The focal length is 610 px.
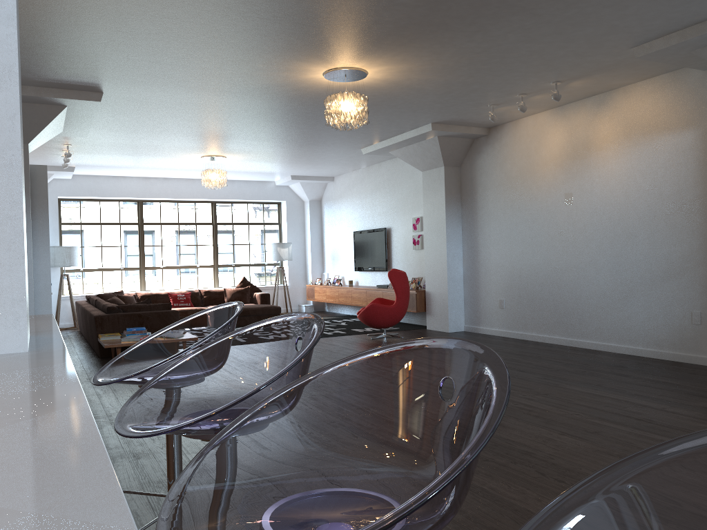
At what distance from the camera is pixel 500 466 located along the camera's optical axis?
3.34 metres

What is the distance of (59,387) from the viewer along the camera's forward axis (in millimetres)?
1488

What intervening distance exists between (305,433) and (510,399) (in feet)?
13.5

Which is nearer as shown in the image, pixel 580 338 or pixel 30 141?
pixel 30 141

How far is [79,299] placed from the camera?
1201 centimetres

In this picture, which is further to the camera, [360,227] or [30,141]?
[360,227]

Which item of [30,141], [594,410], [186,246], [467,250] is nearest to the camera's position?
[594,410]

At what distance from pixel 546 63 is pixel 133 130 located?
5.39 meters

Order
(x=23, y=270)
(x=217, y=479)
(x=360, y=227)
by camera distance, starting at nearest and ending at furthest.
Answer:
(x=217, y=479)
(x=23, y=270)
(x=360, y=227)

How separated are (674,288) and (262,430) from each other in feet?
20.8

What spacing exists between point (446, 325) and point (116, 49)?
6.11 meters

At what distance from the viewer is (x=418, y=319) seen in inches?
418

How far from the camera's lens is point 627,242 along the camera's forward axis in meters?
6.84

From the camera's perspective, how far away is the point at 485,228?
29.5 feet

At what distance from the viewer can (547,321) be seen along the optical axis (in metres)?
7.95

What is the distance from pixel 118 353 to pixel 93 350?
165 centimetres

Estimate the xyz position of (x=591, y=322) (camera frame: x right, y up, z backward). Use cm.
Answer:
(284, -69, -732)

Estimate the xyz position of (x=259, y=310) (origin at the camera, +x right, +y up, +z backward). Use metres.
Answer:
(-1.71, -0.84, -11.22)

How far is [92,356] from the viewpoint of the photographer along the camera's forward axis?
797 centimetres

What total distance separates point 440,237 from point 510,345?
229 centimetres

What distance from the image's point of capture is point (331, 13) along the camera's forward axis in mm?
4557

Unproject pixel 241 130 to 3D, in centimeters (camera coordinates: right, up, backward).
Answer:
(-155, 186, -844)

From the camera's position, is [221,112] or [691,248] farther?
[221,112]
